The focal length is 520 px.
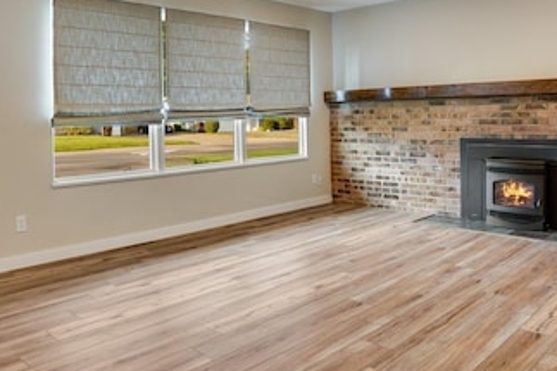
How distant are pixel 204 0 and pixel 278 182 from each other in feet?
7.04

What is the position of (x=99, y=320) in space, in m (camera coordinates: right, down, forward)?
(-1.00, 0.74, 3.05)

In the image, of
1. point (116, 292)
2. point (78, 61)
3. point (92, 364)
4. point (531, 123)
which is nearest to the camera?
point (92, 364)

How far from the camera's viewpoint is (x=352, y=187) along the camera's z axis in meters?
6.52

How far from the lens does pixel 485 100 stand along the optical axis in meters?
5.25

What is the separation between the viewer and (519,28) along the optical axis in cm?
502

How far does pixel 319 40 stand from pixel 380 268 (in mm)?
3476

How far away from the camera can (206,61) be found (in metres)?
5.13

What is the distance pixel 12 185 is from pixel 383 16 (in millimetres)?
4321

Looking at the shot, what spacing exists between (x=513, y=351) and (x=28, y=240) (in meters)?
3.42

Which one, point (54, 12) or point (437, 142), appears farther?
point (437, 142)

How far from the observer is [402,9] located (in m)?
5.83

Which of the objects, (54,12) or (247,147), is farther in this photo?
(247,147)

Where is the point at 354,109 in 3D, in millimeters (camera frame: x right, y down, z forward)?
(933, -950, 6354)

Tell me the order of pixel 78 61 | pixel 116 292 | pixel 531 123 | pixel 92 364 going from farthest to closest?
pixel 531 123 > pixel 78 61 > pixel 116 292 > pixel 92 364

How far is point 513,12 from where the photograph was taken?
5.03 metres

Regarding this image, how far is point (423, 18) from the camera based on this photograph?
567cm

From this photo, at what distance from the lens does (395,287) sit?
3468 millimetres

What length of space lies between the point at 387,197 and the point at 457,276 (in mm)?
2557

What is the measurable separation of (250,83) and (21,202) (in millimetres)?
2581

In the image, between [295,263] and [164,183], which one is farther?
[164,183]

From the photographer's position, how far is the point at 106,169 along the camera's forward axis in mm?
4638

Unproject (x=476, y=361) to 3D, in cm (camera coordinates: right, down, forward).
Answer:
(90, 78, 248)
